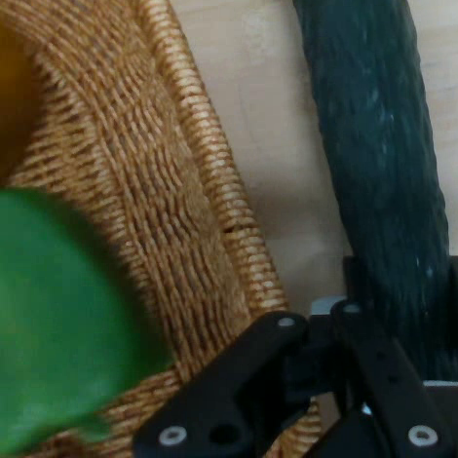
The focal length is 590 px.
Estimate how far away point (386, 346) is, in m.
0.125
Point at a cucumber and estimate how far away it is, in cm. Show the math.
Pixel: (380, 166)
Edge pixels: (335, 193), (437, 172)
Size in the image = sqrt((437 - 335)^2 + (193 - 172)^2) = 104 px
Physical size ≈ 3.1 cm
Distance = focal length * physical size / size in the image = 590 * 3.1 / 104 = 17.6 cm
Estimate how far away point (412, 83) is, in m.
0.175
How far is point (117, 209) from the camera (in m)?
0.227
